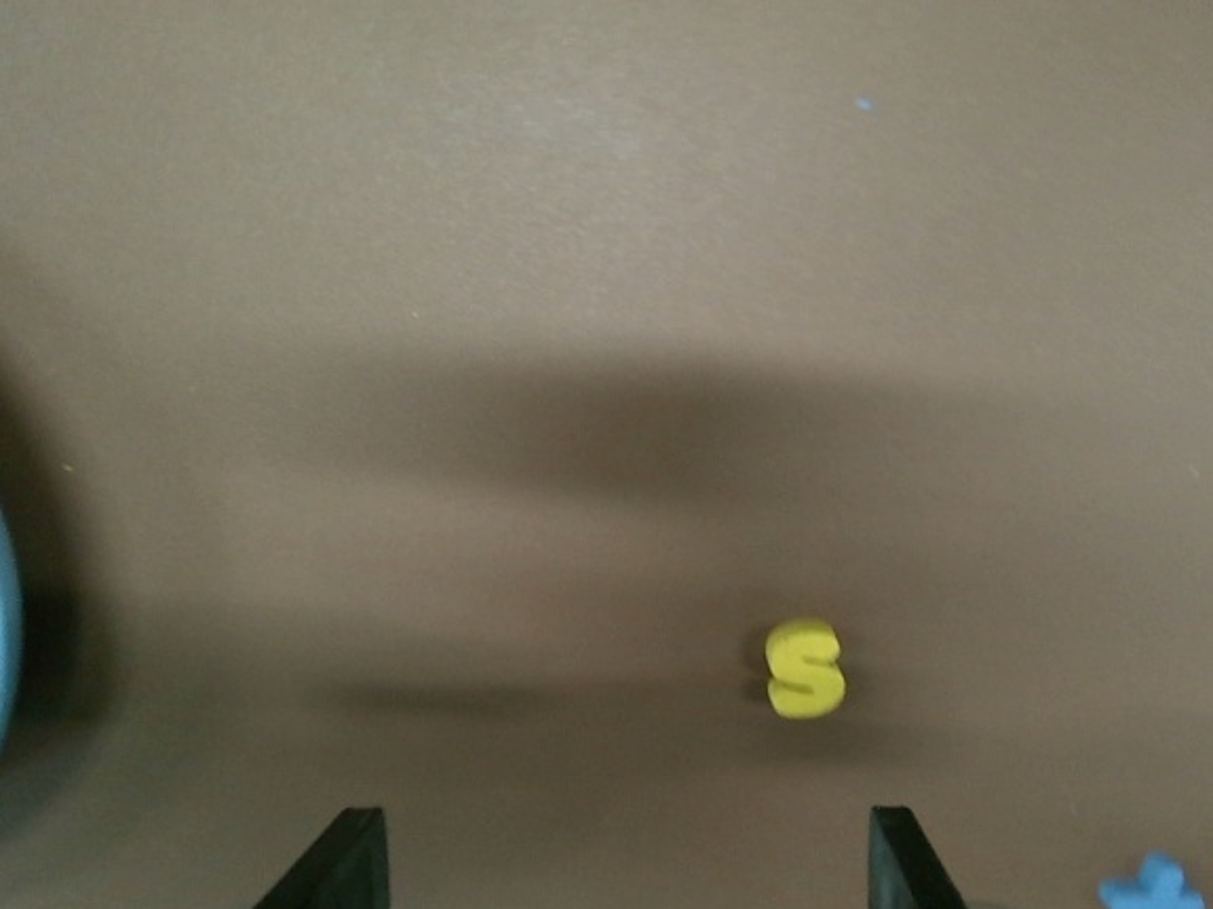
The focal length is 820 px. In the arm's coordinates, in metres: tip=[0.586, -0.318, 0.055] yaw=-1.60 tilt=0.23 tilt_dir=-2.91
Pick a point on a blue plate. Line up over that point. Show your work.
Blue plate: pixel (11, 616)
Going straight down, the gripper lands at: (629, 679)
Gap right in the picture ≈ -0.137 m
Gap up in the picture ≈ 0.035 m
Picture right, in the arm's axes = (cos(yaw), sin(yaw)) = (cos(-1.60), sin(-1.60)) = (-0.029, -1.000)
Picture up, in the arm's axes = (-sin(yaw), cos(yaw)) = (1.000, -0.029)
Move = gap right × picture right + gap up × picture up = -0.137 × (-0.029, -1.000) + 0.035 × (1.000, -0.029) = (0.039, 0.136) m
Goal = tip + move = (0.586, -0.318) + (0.039, 0.136) = (0.625, -0.182) m
Length of the move = √(0.039² + 0.136²) = 0.141 m
Lined up before the move (within 0.02 m)? 0.141 ≥ 0.02, so no
